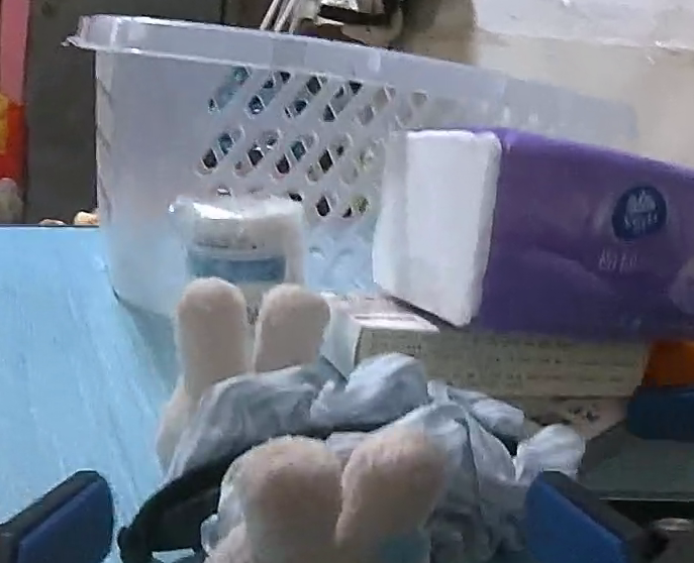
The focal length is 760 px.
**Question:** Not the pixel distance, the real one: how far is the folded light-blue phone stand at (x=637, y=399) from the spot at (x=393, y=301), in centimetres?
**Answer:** I don't see a folded light-blue phone stand.

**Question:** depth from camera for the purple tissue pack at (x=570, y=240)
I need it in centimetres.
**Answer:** 24.1 cm.

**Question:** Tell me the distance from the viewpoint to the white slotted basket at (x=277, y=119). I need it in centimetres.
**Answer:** That's 30.6 cm.

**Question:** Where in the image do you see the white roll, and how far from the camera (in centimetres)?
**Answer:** (x=235, y=240), 24.4 cm

